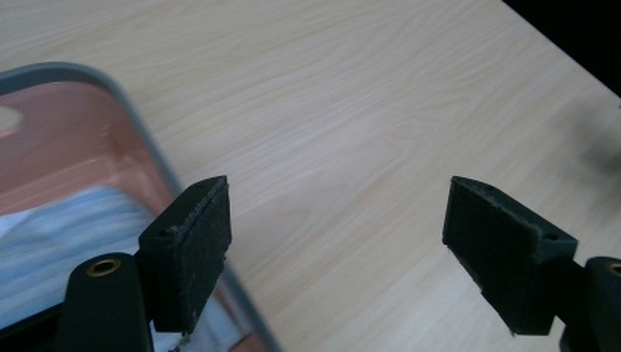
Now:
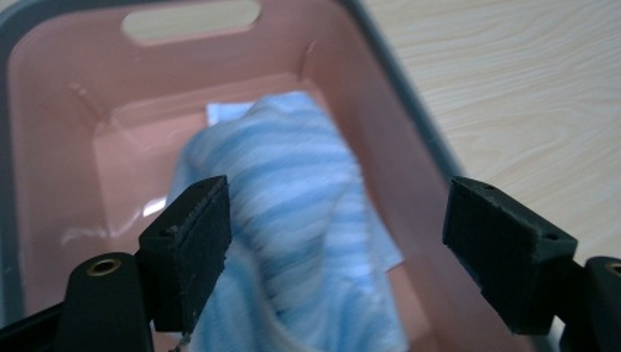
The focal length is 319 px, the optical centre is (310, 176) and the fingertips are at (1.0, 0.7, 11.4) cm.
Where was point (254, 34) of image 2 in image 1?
[26, 133]
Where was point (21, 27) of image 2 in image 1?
out of view
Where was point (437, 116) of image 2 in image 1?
[278, 161]
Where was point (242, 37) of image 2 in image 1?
[13, 139]
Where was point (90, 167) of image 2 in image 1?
out of view
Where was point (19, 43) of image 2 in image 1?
out of view
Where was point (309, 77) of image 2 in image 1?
[127, 152]
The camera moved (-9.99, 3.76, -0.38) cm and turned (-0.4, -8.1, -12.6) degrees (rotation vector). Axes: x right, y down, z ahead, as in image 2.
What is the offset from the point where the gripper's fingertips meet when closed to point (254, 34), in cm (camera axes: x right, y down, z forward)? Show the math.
Same point in image 1: (26, 133)
Lens distortion: small
With the camera's turn undone = (26, 133) rotated by (0.4, 8.1, 12.6) degrees = (112, 85)
Shift in x = 112 - 254 = -142 px
Pixels from centre = 112 - 310 = -198 px
Depth = (focal length · move right - pixels from centre · move ahead) / shift = (319 · (-9.99) - (-198) · (-0.38)) / (-142) = (-3186.81 - 75.24) / (-142) = -3262.05 / (-142) = 23.0 cm
Right of the camera = (x - centre x) · depth / focal length = (254 - 310) · 23.0 / 319 = -4.0 cm
Down from the camera = (y - centre y) · depth / focal length = (34 - 176) · 23.0 / 319 = -10.2 cm
Offset = (right, down, depth) - fingertips = (-4.0, -10.2, 23.0) - (1.0, 0.7, 11.4) = (-5.0, -10.9, 11.6) cm
Would the fingertips close on that exact spot? no
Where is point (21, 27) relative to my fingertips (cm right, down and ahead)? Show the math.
Same point in image 1: out of view, so can't triangulate
Depth by eye ≈ 15.7 cm
Right of the camera = (x - centre x) · depth / focal length = (21 - 310) · 15.7 / 319 = -14.2 cm
Down from the camera = (y - centre y) · depth / focal length = (27 - 176) · 15.7 / 319 = -7.3 cm
Offset = (right, down, depth) - fingertips = (-14.2, -7.3, 15.7) - (1.0, 0.7, 11.4) = (-15.2, -8.0, 4.3) cm
Would the fingertips close on that exact spot? no
